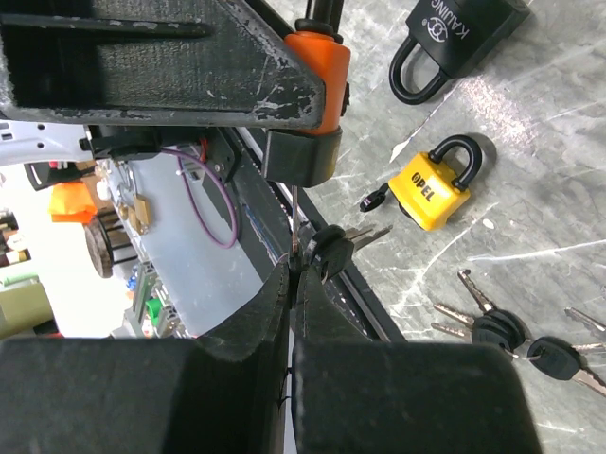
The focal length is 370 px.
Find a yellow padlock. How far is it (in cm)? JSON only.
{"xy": [428, 189], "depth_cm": 25.3}
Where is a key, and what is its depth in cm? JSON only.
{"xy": [554, 357], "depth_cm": 23.9}
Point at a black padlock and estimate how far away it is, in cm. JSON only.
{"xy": [457, 32], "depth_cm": 21.3}
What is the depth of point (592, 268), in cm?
21.7
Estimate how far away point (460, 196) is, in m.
0.243
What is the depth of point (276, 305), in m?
0.099
